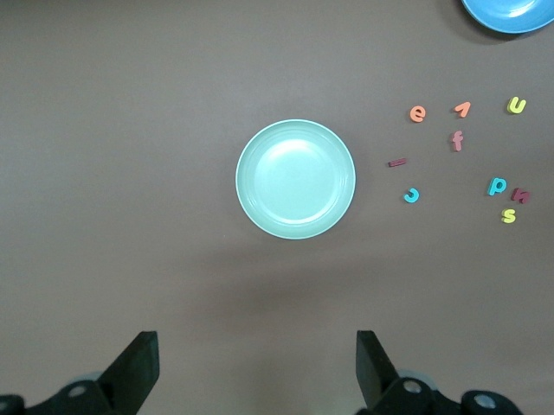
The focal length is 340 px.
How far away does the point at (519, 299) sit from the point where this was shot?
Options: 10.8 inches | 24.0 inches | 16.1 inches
24.0 inches
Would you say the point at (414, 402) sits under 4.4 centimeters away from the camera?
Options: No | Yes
No
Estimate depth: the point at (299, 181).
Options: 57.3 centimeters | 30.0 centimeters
57.3 centimeters
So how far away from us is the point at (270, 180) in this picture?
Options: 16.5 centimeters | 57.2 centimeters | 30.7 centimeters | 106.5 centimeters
57.2 centimeters
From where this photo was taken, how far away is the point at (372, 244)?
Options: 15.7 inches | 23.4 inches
23.4 inches
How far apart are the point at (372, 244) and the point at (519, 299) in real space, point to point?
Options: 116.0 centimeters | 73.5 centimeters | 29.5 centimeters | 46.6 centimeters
29.5 centimeters
